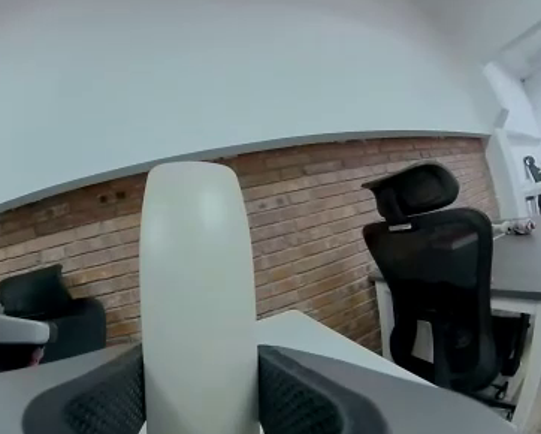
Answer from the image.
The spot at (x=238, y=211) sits 116 mm from the camera.
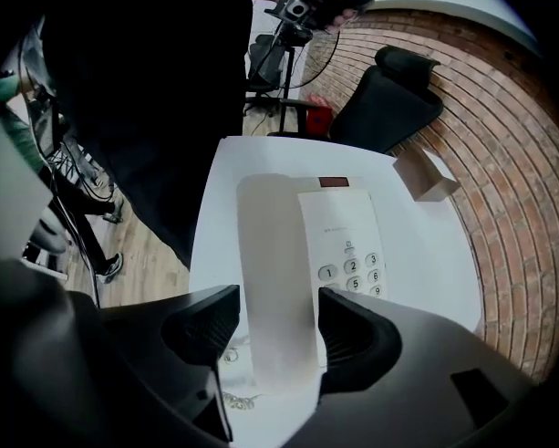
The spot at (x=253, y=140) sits 291 mm from the camera.
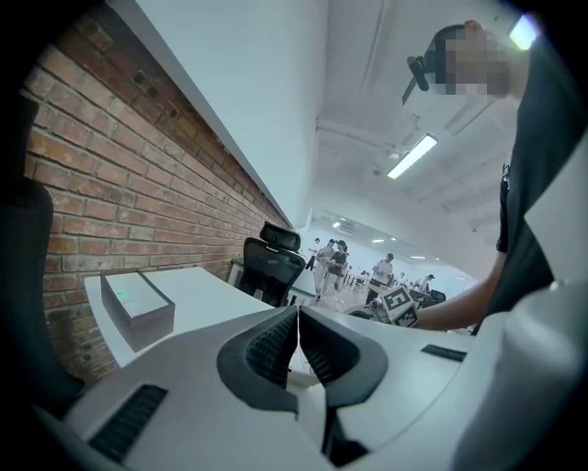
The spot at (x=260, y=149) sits 774 mm from the camera.
